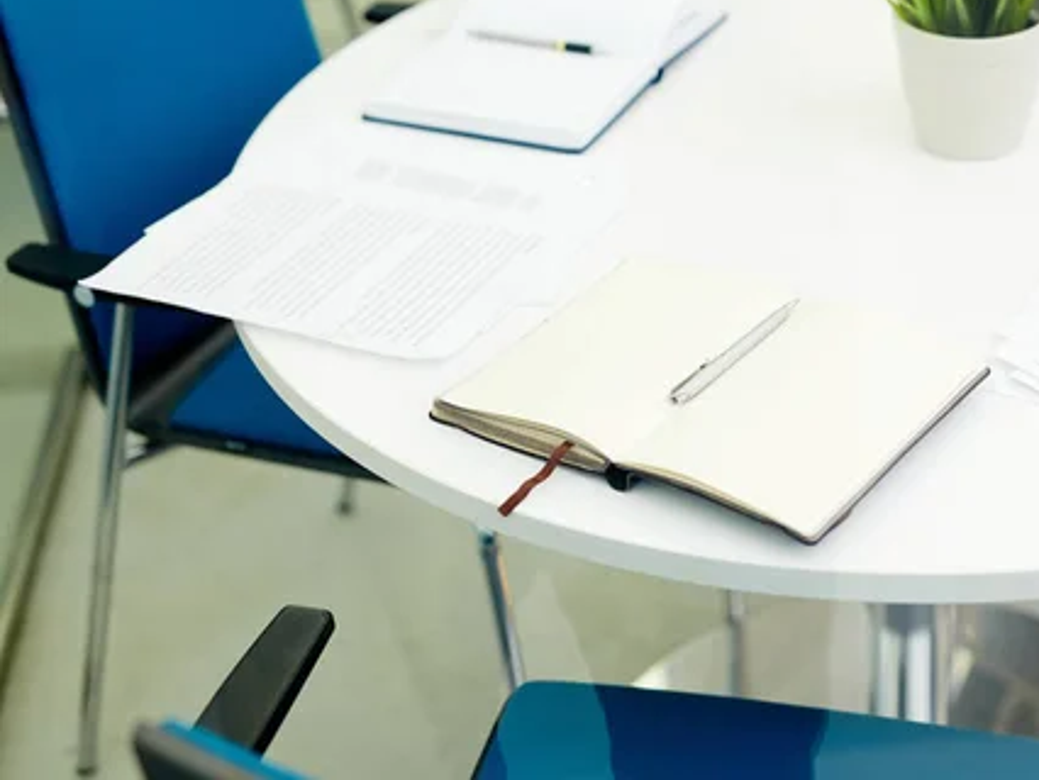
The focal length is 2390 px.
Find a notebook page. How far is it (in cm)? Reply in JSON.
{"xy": [620, 352], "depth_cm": 126.1}
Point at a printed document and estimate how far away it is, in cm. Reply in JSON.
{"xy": [369, 252], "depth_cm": 137.5}
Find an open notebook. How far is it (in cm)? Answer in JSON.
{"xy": [745, 413], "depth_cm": 121.4}
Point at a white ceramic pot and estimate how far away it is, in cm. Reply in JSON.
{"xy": [974, 86], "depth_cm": 142.5}
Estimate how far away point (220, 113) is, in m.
1.726
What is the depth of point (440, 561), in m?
1.990
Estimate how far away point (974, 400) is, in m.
1.240
